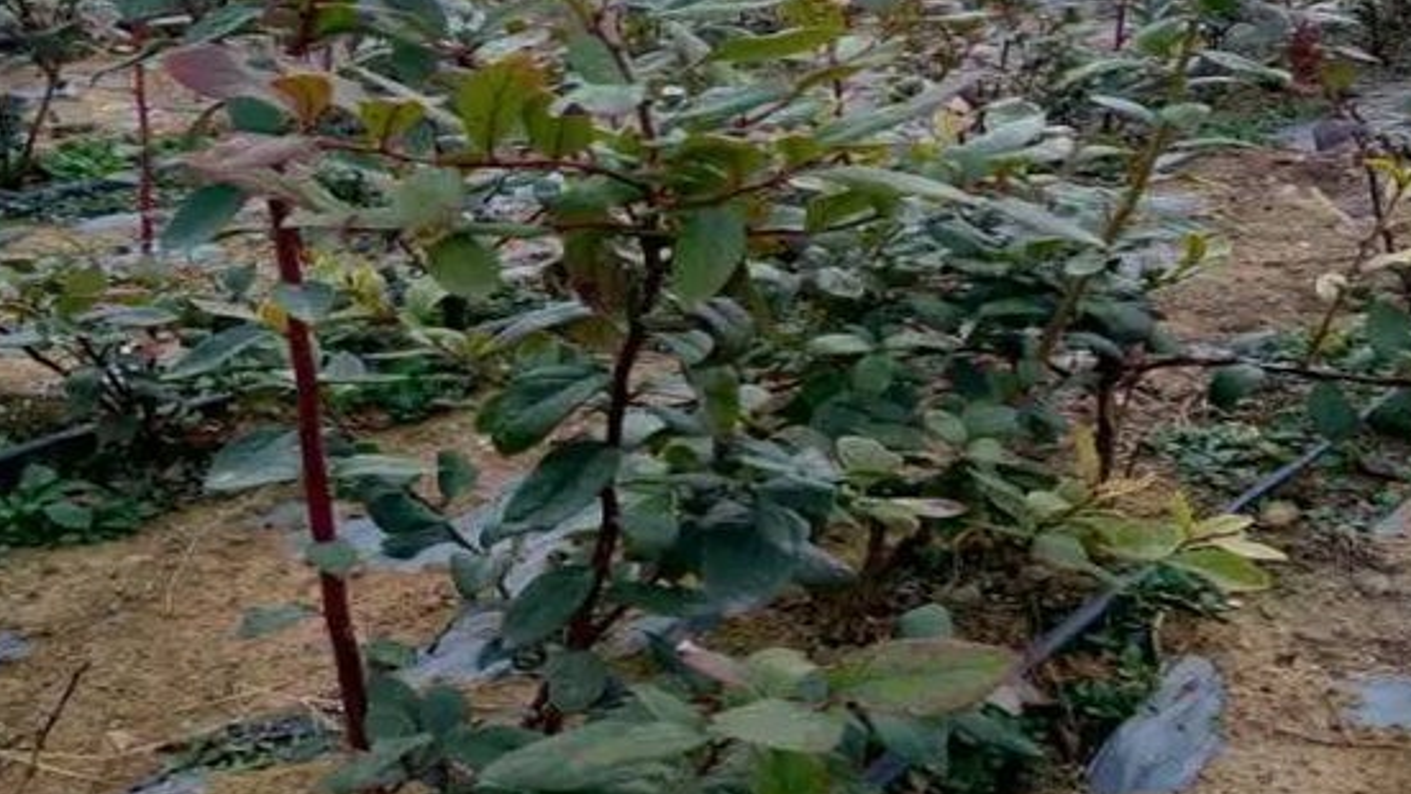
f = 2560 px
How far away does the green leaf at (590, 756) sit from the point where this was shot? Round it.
approximately 69 cm

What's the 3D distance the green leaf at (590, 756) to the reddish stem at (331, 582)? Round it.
approximately 18 cm

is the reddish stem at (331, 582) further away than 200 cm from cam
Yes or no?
no

